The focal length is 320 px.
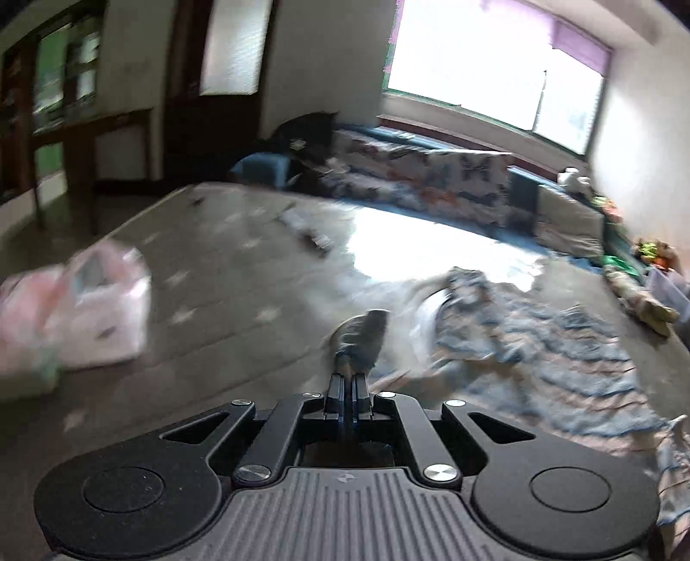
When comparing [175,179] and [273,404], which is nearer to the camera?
[273,404]

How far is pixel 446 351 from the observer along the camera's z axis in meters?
0.310

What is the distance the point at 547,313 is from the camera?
41.4 centimetres

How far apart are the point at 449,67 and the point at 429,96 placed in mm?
350

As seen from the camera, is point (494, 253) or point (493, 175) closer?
point (494, 253)

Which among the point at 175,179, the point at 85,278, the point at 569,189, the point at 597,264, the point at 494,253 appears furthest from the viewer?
the point at 175,179

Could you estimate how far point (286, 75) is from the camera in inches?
67.99

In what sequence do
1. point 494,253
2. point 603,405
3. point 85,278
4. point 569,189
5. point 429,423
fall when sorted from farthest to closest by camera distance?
point 569,189, point 494,253, point 603,405, point 85,278, point 429,423

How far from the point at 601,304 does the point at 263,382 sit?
0.628 metres

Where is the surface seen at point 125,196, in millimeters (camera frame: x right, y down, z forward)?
(-1948, -932, 2200)

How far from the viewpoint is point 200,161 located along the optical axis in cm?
219.5

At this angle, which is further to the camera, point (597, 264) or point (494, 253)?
point (597, 264)

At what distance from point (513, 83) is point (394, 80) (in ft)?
3.671

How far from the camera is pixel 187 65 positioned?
5.995 feet

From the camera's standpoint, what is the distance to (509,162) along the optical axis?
174.3 centimetres

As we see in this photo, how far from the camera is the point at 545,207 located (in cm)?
183.1

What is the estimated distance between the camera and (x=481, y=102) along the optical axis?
2300mm

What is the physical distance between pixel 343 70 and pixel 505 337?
205.8 cm

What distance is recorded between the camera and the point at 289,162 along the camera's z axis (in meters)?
1.464

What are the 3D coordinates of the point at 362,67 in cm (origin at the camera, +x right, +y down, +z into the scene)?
(9.4, -152.5, 167.6)

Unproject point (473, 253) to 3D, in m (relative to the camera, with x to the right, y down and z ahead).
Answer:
(0.224, -0.088, 0.539)

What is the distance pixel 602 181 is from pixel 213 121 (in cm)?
342.3

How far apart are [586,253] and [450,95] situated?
5.793 feet
